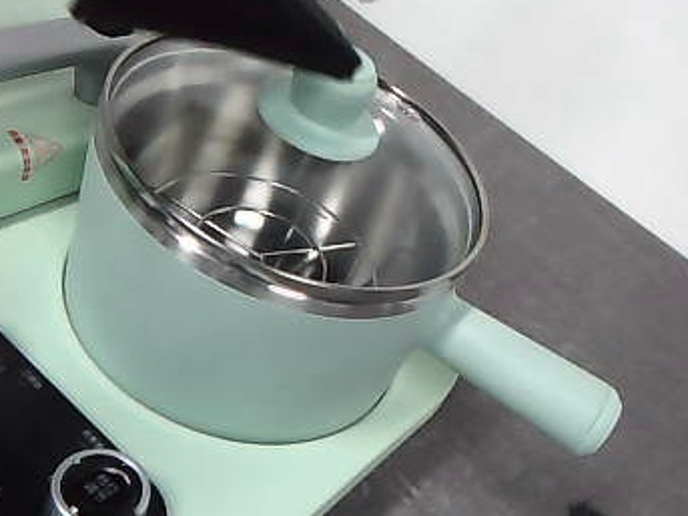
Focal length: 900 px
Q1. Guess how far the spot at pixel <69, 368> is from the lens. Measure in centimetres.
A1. 35.3 cm

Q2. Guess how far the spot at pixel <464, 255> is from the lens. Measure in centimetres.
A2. 35.1 cm

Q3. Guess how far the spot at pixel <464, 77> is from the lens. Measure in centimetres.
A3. 78.7 cm

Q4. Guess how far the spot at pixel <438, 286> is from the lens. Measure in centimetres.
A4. 33.1 cm

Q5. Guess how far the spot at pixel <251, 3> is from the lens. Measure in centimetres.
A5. 26.6 cm

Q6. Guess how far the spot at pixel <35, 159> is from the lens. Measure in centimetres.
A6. 38.9 cm

